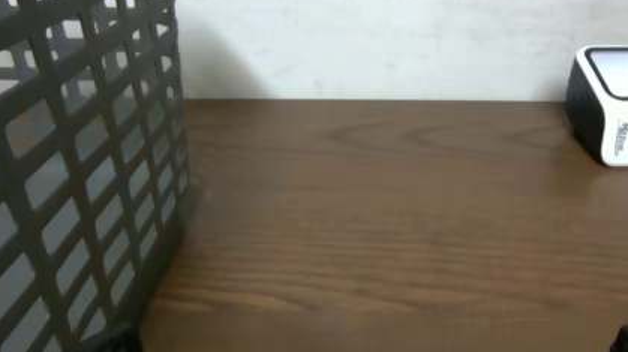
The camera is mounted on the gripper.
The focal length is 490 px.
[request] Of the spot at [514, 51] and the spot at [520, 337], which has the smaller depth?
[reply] the spot at [520, 337]
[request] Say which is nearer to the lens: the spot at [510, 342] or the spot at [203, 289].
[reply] the spot at [510, 342]
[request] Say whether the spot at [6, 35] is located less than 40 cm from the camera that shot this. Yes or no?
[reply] yes
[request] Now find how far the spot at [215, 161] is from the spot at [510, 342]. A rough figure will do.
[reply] 33 cm
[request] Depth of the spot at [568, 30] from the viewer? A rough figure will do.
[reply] 54 cm
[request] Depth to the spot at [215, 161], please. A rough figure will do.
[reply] 50 cm
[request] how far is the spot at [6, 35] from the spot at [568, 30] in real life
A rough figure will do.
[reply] 55 cm
